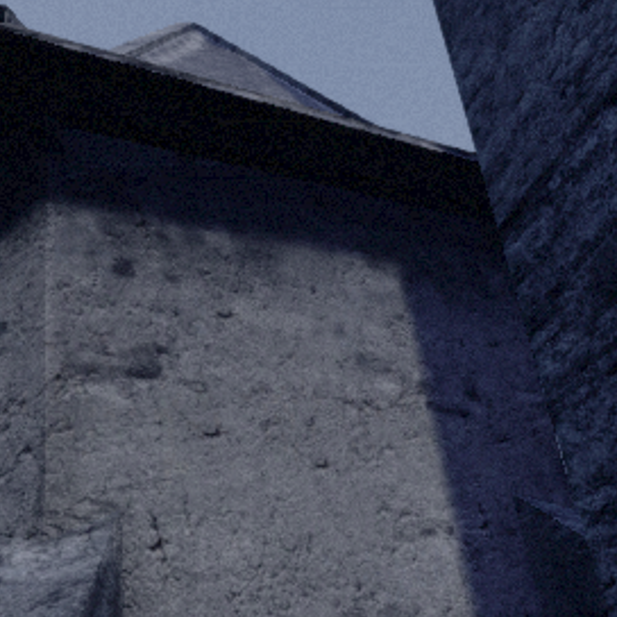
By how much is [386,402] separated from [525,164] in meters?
1.57

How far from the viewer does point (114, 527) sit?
3.29 meters

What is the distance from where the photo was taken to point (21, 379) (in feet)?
12.3

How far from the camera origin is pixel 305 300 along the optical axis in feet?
14.6

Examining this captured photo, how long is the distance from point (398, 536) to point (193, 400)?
127 centimetres

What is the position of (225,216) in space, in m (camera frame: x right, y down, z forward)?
(-0.43, -0.50, 4.59)

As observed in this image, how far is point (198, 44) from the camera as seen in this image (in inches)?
321

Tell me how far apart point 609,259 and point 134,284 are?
2419 millimetres

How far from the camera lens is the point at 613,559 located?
9.92 ft

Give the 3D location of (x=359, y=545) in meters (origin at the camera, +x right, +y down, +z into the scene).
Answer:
(0.26, 1.24, 3.68)

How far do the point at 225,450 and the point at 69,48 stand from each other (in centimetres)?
199

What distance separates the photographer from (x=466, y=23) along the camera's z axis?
485cm

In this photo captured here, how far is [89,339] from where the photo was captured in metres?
3.85

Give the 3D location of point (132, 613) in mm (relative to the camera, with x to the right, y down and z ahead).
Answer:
(-729, 1315, 3184)

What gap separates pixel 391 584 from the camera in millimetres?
3612

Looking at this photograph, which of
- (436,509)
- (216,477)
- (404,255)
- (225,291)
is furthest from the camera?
(404,255)

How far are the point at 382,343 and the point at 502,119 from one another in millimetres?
1506

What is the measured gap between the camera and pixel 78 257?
4.09 m

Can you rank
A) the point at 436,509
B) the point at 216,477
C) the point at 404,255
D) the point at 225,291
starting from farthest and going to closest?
1. the point at 404,255
2. the point at 225,291
3. the point at 436,509
4. the point at 216,477

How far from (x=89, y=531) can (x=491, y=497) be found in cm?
216

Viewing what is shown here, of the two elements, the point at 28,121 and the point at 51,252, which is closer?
the point at 51,252

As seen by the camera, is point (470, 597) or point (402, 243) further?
point (402, 243)
